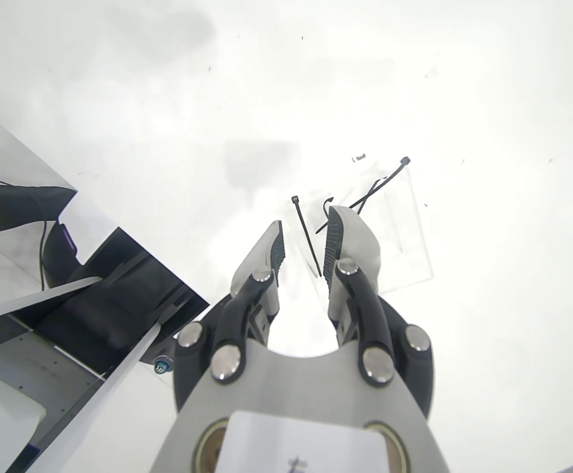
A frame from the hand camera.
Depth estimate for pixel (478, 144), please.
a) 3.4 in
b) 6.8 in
b
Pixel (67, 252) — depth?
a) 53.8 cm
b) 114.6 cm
a
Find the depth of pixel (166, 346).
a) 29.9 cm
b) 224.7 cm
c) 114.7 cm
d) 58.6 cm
d
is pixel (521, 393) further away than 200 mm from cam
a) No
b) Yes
b
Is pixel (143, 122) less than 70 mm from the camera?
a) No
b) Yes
a
